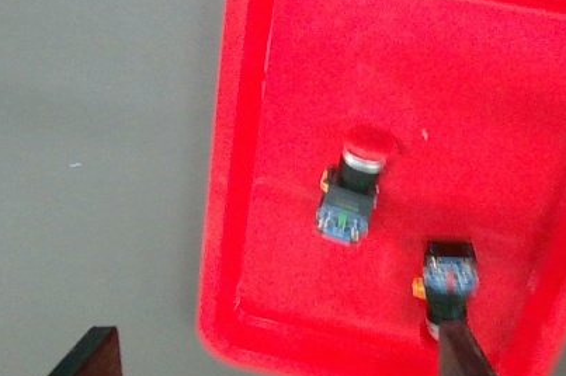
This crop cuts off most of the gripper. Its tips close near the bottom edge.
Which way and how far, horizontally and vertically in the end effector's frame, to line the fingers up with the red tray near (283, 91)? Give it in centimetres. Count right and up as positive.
(-1, 9)
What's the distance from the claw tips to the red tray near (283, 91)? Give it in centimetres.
23
